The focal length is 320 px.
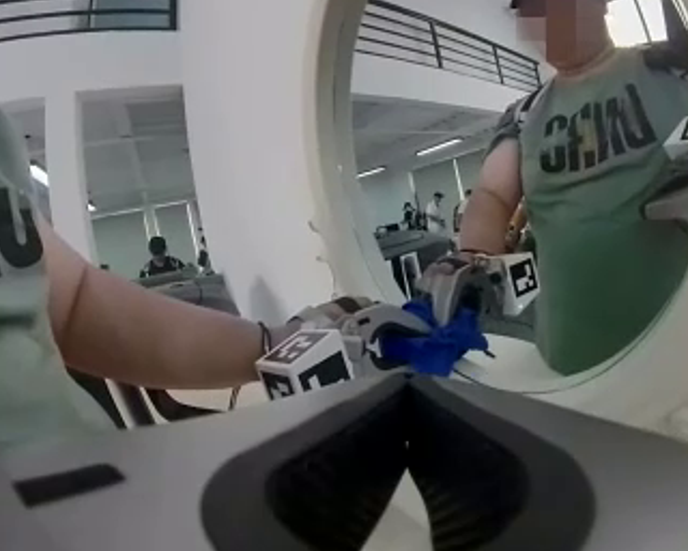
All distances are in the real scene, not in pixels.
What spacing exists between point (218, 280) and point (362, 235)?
0.625 m

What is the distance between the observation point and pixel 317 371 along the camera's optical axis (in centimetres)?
28.1

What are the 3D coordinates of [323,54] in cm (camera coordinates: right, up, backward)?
(-4.1, 31.9, -41.2)

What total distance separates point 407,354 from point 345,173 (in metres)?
0.286

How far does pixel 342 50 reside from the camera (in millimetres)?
413

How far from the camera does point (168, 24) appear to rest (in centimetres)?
205.6

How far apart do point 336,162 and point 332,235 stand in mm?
114

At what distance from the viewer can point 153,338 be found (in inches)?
12.77

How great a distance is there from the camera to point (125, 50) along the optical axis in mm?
1916

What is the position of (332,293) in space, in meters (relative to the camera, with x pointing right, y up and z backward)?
(-0.022, -0.034, -0.611)

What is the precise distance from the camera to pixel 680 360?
147 mm

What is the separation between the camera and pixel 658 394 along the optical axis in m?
0.165

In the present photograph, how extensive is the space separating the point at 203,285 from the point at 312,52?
694 mm

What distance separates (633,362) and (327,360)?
24.9 cm

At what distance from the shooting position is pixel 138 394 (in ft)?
2.312

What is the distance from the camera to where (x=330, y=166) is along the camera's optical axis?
0.484 metres

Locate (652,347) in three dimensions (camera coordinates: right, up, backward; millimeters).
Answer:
(210, -61, -167)
